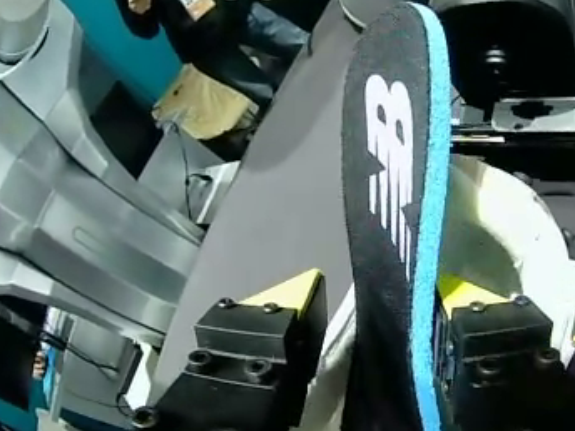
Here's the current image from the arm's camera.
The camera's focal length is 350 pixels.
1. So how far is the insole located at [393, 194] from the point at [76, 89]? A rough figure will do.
approx. 66 cm
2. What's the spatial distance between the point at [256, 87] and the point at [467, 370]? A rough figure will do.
approx. 149 cm
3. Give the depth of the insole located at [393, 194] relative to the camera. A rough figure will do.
approx. 9 cm
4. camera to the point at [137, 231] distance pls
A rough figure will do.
approx. 71 cm
